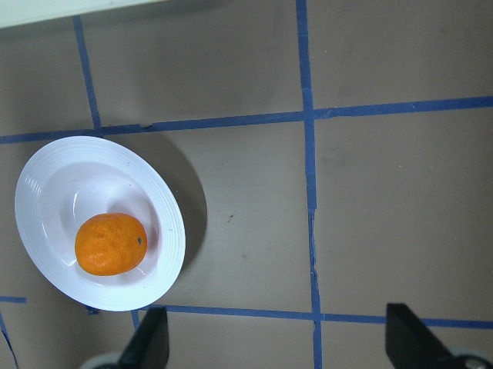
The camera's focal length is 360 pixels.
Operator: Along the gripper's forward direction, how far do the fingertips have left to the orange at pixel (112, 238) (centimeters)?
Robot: Looks like 22.4 centimeters.
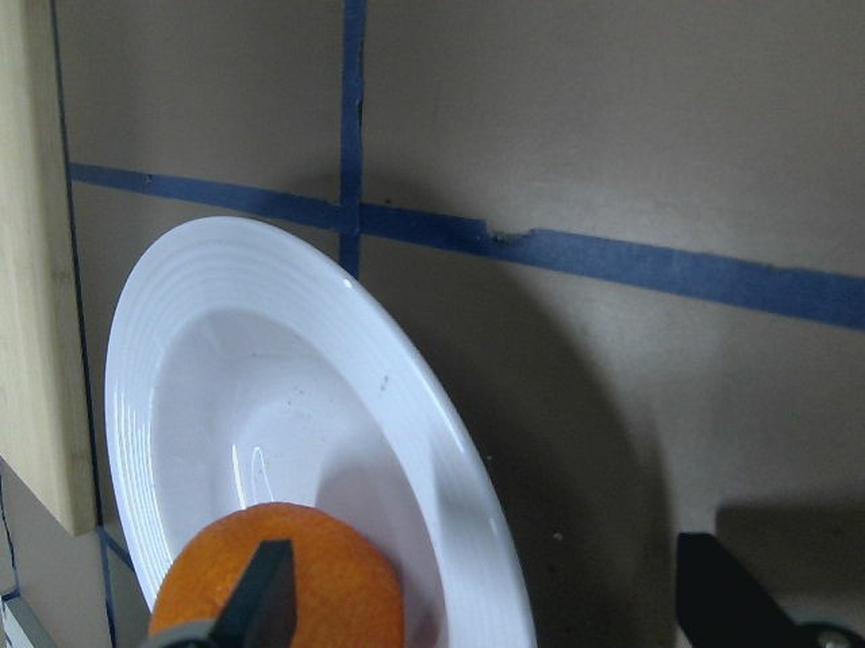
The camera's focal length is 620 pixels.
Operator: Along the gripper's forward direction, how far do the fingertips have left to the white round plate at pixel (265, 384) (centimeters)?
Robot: Looks like 7.3 centimeters.
